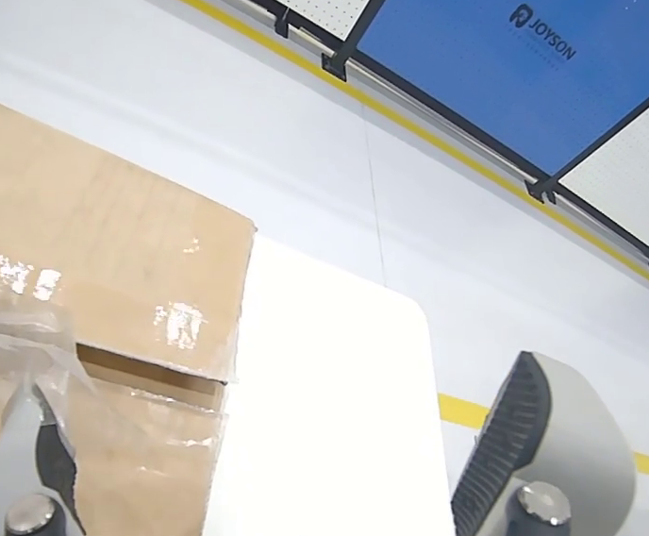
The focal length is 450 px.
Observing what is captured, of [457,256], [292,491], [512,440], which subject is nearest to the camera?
[512,440]

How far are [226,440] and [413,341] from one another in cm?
26.6

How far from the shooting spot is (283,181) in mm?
1611

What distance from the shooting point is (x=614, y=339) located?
2.407 m

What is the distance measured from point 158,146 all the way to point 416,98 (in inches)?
61.92

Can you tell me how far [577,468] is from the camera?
78 millimetres

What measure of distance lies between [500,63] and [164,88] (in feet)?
5.471

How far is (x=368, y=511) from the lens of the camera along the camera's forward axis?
37.2 cm

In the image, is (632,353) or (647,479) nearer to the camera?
(647,479)

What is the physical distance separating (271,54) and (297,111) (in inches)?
14.02

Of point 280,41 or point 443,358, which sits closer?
point 443,358

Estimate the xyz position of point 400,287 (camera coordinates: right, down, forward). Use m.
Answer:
(0.252, 0.097, 1.620)

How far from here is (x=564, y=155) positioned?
2.804 metres

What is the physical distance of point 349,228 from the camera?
165.4cm

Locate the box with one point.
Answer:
[142, 275]

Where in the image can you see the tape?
[11,332]

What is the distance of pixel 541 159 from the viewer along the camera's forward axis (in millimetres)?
2827

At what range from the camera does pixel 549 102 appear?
2.561 m

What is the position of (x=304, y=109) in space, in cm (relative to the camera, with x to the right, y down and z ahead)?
(-9.8, -61.3, 196.4)
